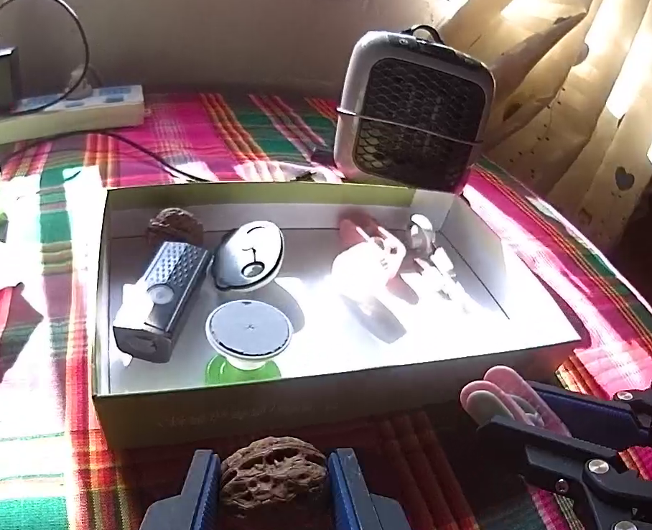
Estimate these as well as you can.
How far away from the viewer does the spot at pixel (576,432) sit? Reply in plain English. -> The distance between the camera and the spot at pixel (576,432) comes out to 14.2 cm.
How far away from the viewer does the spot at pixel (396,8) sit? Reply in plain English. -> The distance between the camera and the spot at pixel (396,8) comes out to 59.0 cm.
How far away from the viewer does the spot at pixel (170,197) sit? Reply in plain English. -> The distance between the camera and the spot at pixel (170,197) comes out to 24.5 cm.
